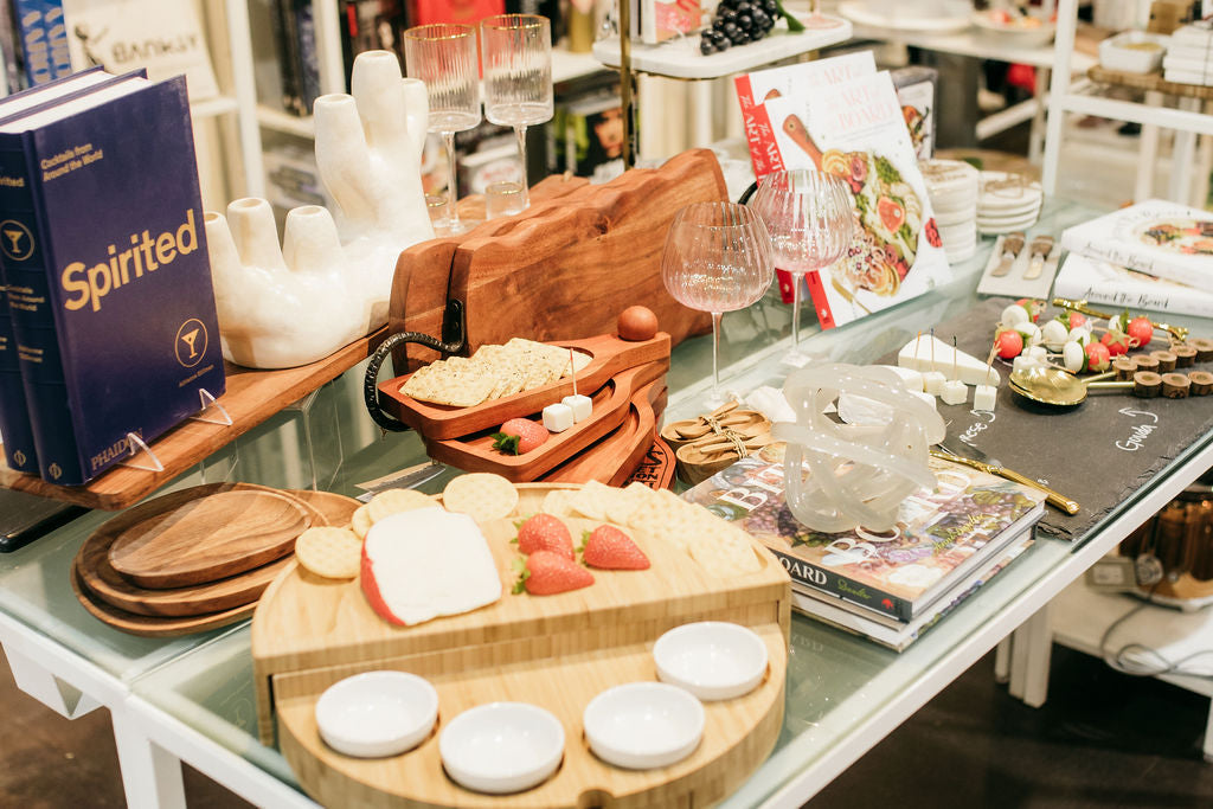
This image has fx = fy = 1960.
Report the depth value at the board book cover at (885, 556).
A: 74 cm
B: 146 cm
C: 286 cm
B
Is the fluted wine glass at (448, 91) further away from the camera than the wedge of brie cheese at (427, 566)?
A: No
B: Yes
B
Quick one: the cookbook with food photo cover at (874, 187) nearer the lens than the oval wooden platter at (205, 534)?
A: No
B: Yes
A
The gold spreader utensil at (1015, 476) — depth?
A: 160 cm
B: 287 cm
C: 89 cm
A
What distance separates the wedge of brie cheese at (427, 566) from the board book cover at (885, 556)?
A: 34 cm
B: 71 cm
A
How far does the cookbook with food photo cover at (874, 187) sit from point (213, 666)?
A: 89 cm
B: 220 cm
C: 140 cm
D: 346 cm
A
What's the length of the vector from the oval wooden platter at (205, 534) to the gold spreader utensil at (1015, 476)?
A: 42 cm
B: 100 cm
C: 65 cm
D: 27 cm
C
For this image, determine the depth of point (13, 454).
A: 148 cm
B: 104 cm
A
